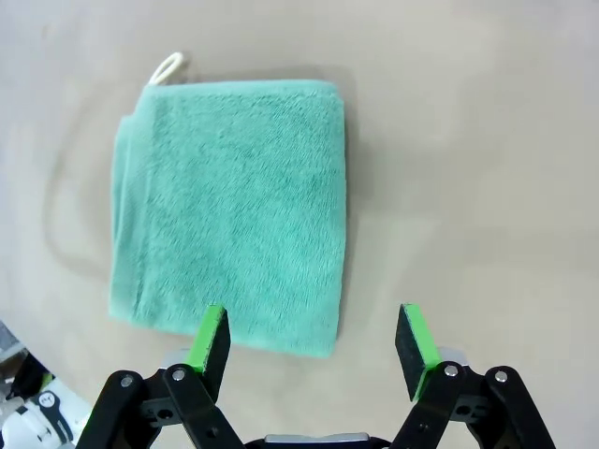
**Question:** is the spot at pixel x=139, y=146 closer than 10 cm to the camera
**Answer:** No

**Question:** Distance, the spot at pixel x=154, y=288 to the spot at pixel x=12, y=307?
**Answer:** 43.2 cm

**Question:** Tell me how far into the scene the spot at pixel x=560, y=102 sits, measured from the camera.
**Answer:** 15.6 cm

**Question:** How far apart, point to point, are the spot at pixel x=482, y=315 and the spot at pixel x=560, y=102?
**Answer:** 15.0 cm

